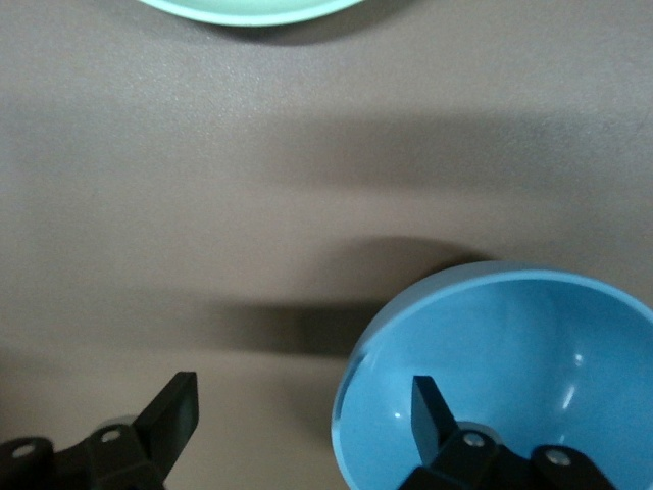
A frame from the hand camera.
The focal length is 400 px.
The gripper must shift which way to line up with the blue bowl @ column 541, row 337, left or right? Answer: Right
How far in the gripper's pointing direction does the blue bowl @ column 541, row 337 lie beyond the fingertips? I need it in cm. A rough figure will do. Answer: ~3 cm
